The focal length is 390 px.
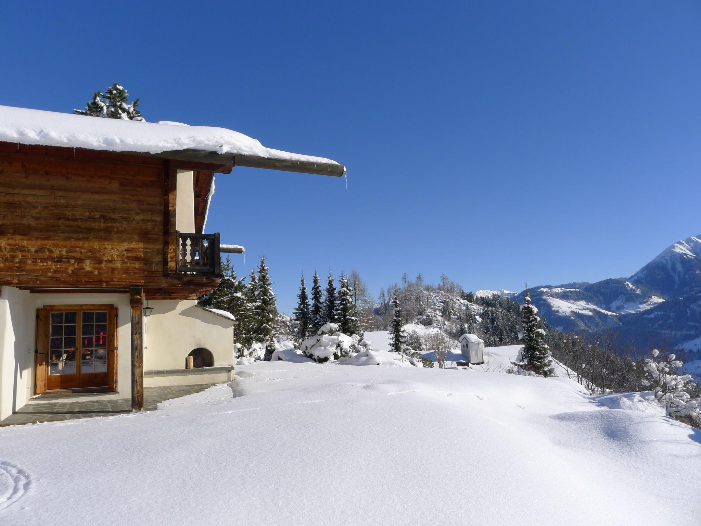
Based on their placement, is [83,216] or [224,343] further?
[224,343]

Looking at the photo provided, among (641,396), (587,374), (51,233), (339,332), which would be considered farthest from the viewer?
(339,332)

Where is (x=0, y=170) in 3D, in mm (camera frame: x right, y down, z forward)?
(-5945, -1567, 6656)

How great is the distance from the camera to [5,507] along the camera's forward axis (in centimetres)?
304

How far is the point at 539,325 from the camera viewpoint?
82.4ft

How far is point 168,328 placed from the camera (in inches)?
454

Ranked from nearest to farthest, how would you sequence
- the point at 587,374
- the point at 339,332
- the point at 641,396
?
the point at 641,396
the point at 587,374
the point at 339,332

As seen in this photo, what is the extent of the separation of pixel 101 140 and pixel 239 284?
13.9 meters

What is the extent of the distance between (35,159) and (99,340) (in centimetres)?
477

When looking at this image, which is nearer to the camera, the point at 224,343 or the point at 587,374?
the point at 224,343

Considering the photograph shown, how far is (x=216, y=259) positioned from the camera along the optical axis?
758cm

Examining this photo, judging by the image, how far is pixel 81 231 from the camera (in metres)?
6.96

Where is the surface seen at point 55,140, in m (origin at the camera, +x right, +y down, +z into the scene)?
(-4.79, -1.99, 6.36)

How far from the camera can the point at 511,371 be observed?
77.4ft

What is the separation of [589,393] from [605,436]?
6889 mm

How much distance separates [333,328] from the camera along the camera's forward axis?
21516 mm

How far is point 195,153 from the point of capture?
705 cm

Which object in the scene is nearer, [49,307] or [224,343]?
[49,307]

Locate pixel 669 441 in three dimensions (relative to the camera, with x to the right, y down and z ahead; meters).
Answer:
(4.43, 2.48, 5.45)

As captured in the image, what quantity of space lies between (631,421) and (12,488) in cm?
766

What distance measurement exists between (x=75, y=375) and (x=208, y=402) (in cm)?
402

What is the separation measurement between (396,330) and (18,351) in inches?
1018

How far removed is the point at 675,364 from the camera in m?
14.2
